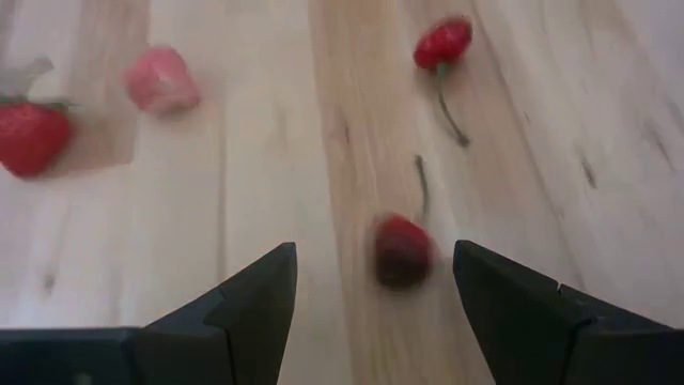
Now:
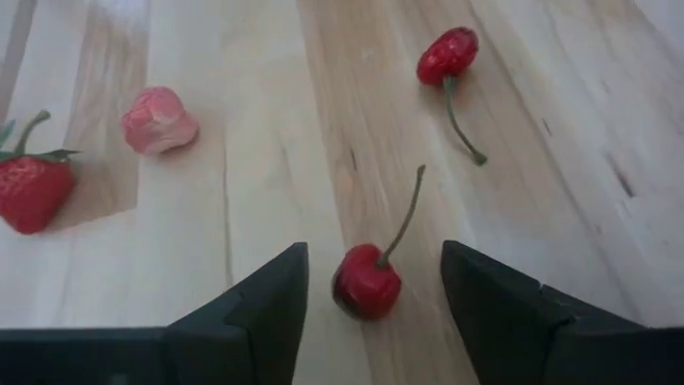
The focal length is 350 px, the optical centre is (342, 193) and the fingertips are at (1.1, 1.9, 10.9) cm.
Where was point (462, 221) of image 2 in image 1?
[442, 199]
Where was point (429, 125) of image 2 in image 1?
[420, 107]
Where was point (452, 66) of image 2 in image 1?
[447, 54]
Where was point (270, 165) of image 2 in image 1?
[269, 132]
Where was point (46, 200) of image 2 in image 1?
[45, 148]
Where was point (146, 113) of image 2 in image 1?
[150, 71]
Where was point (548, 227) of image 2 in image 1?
[519, 209]
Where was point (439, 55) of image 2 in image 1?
[436, 42]
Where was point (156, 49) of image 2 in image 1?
[159, 10]
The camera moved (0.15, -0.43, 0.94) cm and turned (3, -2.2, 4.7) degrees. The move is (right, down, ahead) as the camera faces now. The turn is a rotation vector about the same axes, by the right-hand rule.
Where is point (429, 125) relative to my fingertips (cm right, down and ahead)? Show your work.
In image 1: (420, 107)
Lens distortion: small
Without the rotation = (420, 107) rotated by (-3, 2.2, -4.7) degrees = (427, 119)
Parallax in y = 119 - 125 = -6 px, too small to triangulate
Depth ≈ 13.5 cm
Right of the camera = (x - centre x) * depth / focal length = (429 - 342) * 13.5 / 350 = 3.4 cm
Down from the camera = (y - centre y) * depth / focal length = (125 - 193) * 13.5 / 350 = -2.6 cm
Offset = (right, down, depth) - fingertips = (3.4, -2.6, 13.5) - (1.1, 1.9, 10.9) = (2.3, -4.5, 2.6) cm
Between the fingers? no
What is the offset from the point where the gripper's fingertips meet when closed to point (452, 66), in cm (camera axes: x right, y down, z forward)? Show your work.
In image 1: (447, 54)
Lens distortion: small
Without the rotation = (447, 54) rotated by (-3, 2.2, -4.7) degrees = (449, 65)
Parallax in x = 449 - 452 = -3 px, too small to triangulate
Depth ≈ 12.5 cm
Right of the camera = (x - centre x) * depth / focal length = (452 - 342) * 12.5 / 350 = 3.9 cm
Down from the camera = (y - centre y) * depth / focal length = (66 - 193) * 12.5 / 350 = -4.5 cm
Offset = (right, down, depth) - fingertips = (3.9, -4.5, 12.5) - (1.1, 1.9, 10.9) = (2.8, -6.4, 1.6) cm
Between the fingers? no
